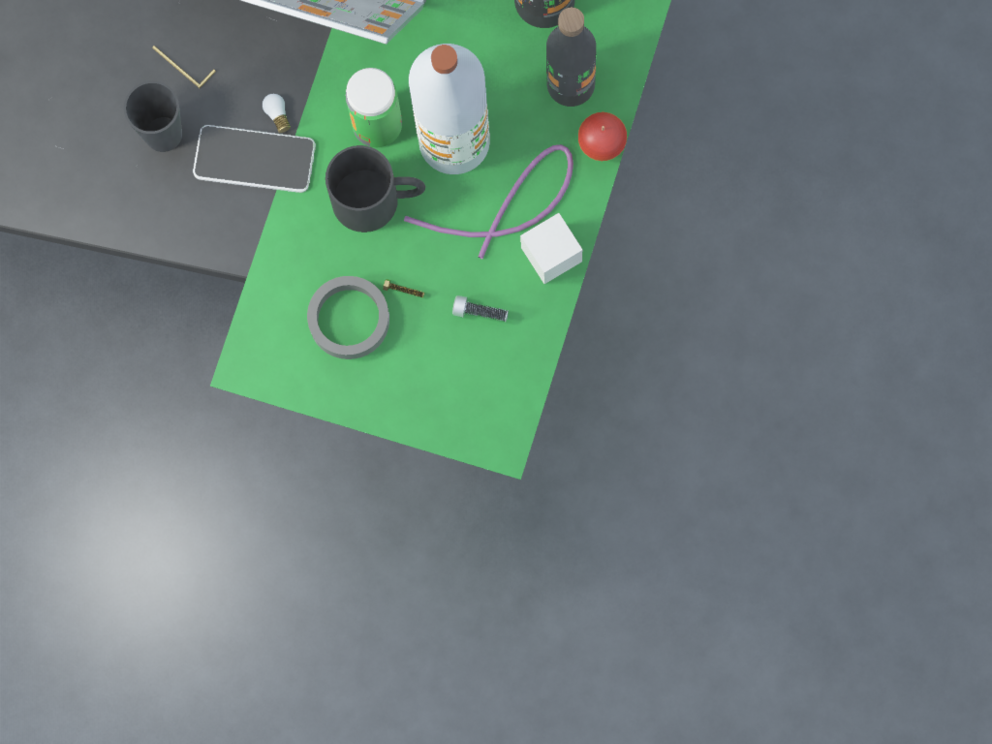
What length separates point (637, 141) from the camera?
416.2 centimetres

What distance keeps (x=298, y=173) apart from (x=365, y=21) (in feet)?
0.728

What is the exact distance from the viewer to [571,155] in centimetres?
349.4

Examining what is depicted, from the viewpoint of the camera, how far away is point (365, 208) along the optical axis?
3.392 m

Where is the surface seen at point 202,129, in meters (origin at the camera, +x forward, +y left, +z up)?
(3.511, 0.363, 0.301)

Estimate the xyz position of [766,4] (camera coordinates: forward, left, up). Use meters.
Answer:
(4.205, -0.402, 0.546)

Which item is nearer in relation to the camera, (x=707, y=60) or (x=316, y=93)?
(x=316, y=93)

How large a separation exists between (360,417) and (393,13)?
0.494m

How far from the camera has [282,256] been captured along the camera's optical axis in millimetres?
3480

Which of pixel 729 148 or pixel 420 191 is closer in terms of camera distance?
pixel 420 191

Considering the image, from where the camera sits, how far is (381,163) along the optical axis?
3.442 m

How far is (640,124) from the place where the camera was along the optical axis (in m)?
4.168

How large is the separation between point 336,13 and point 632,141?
2.848ft

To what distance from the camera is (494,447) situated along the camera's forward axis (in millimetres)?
3421

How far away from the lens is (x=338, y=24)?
3356 mm

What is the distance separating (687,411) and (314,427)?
0.537m
